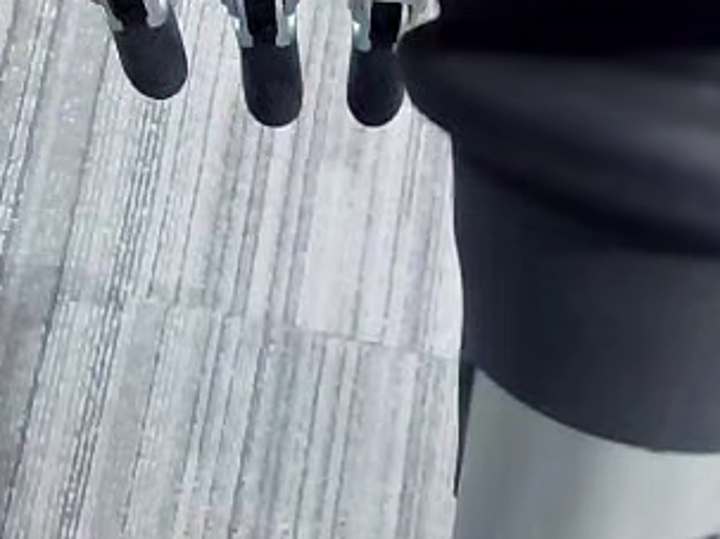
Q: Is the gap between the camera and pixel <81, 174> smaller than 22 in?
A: yes
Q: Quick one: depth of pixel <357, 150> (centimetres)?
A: 47.2 cm, roughly.
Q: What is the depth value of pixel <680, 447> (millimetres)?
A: That's 66 mm.
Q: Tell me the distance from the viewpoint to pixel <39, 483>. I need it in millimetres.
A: Depth: 382 mm.
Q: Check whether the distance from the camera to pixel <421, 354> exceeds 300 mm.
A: yes
